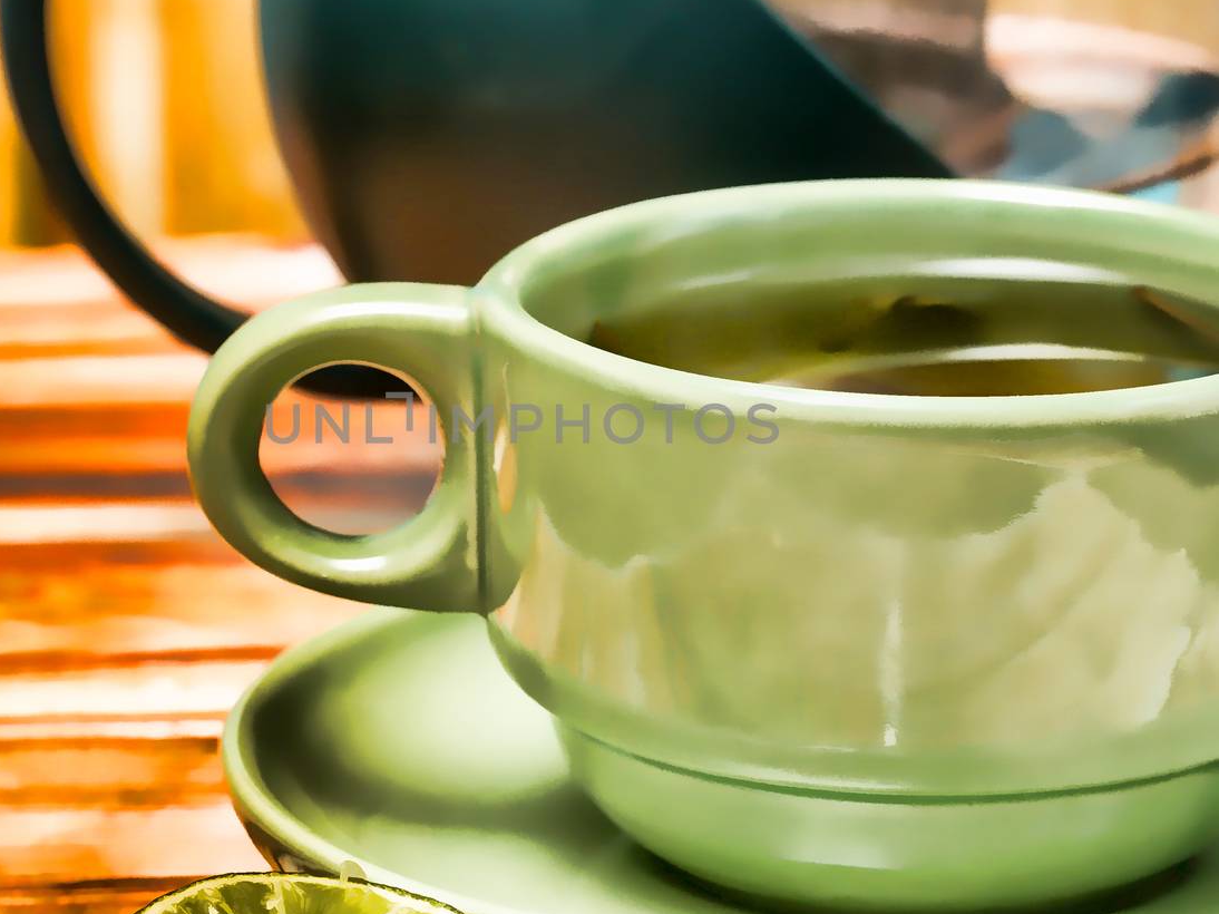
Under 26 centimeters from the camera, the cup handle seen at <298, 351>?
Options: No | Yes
No
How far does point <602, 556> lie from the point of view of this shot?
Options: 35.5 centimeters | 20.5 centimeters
35.5 centimeters
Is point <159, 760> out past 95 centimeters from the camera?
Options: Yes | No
No
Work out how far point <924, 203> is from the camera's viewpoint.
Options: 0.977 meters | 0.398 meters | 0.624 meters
0.398 meters
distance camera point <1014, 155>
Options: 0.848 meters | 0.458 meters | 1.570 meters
0.458 meters
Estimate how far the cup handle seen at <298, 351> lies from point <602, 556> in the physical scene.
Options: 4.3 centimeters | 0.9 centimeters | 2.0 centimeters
4.3 centimeters
